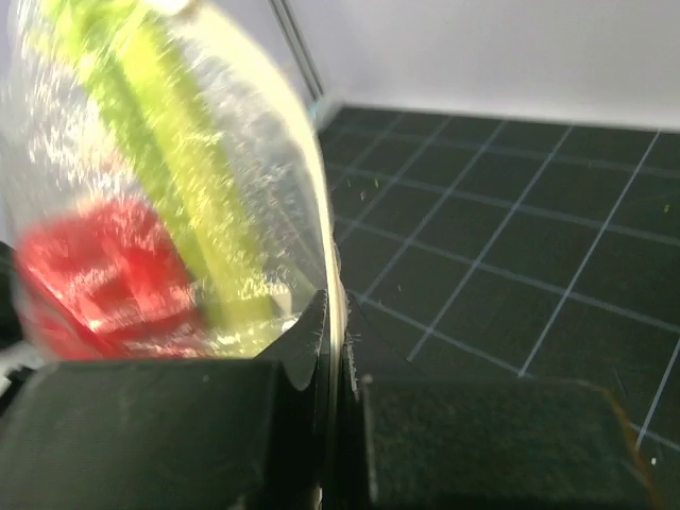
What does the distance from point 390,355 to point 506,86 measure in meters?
0.702

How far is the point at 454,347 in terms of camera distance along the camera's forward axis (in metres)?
0.455

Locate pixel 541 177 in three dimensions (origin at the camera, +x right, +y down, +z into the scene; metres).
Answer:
(0.276, -0.106, 0.572)

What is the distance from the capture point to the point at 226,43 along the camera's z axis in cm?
13.4

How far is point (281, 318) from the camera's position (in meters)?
0.153

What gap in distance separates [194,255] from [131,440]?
13.5cm

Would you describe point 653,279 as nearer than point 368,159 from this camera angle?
Yes

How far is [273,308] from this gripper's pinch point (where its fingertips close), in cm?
2.3

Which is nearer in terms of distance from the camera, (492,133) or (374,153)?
(492,133)

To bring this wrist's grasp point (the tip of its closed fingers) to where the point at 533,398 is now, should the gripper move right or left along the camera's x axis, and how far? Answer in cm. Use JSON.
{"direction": "right", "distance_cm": 1.8}

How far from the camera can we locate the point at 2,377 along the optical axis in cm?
45.1

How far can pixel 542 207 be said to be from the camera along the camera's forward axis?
538 mm

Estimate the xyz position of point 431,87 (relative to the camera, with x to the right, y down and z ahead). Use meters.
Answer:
(0.168, -0.310, 0.770)

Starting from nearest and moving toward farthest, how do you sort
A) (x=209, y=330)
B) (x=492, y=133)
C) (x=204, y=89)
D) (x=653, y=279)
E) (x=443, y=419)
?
(x=443, y=419) < (x=204, y=89) < (x=209, y=330) < (x=653, y=279) < (x=492, y=133)

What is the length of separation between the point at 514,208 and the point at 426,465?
1.887 feet

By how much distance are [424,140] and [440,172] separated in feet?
0.333

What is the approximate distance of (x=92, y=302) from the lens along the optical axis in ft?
0.559

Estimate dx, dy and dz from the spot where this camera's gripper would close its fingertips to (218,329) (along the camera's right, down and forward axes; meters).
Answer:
(-0.045, 0.011, 0.012)

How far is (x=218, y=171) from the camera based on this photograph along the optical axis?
0.148 m

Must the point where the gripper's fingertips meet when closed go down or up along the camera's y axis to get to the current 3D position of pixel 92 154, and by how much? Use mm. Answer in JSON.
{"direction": "up", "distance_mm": 56}

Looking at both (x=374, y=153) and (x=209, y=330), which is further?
(x=374, y=153)

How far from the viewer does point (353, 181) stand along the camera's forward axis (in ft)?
2.386

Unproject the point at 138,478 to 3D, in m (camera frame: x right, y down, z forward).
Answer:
(-0.014, 0.016, 0.029)

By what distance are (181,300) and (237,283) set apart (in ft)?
0.086

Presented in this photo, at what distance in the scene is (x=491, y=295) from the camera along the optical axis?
0.481 meters

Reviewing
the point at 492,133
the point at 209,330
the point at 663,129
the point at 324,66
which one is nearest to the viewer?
the point at 209,330

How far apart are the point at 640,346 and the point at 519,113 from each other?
0.436m
